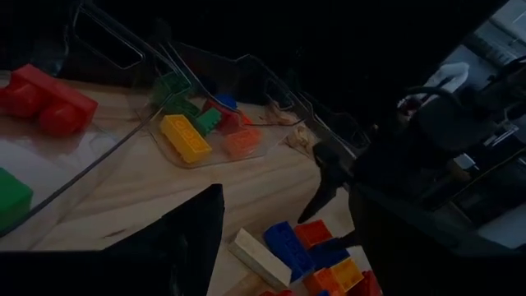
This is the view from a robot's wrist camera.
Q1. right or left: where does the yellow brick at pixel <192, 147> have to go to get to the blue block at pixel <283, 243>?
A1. Right

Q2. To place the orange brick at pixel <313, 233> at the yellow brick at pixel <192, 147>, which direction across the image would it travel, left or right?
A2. Left

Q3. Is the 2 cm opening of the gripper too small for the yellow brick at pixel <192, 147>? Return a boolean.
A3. True

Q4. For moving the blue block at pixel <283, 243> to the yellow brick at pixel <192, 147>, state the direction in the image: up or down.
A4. Up

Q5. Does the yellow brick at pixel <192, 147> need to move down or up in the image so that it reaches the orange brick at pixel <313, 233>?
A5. Down

